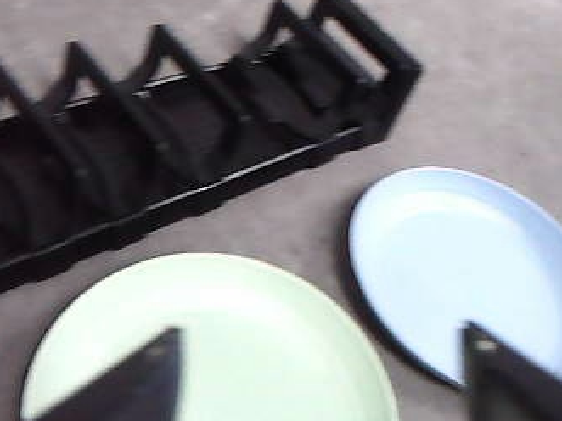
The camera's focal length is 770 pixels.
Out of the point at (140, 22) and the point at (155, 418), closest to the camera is the point at (155, 418).
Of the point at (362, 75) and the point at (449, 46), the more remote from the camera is the point at (449, 46).
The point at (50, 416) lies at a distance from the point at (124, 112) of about 38 centimetres.
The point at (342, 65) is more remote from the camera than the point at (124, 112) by 10 centimetres.
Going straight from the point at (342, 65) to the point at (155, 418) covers 48 centimetres.
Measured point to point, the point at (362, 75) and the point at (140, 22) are 20 centimetres apart.
